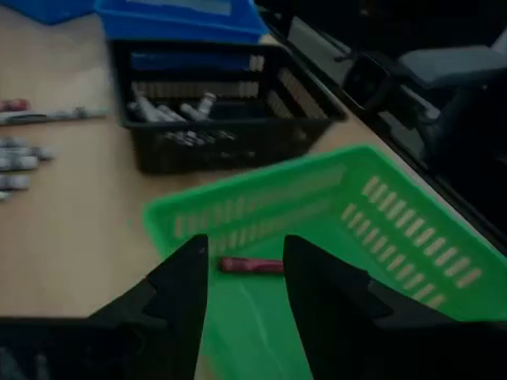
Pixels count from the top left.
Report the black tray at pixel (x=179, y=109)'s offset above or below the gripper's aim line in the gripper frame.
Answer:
up 0.9 inches
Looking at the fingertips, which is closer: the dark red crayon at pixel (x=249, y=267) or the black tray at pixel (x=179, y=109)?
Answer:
dark red crayon
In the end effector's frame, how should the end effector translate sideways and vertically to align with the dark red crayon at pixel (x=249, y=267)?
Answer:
right 0.3 inches, down 2.0 inches
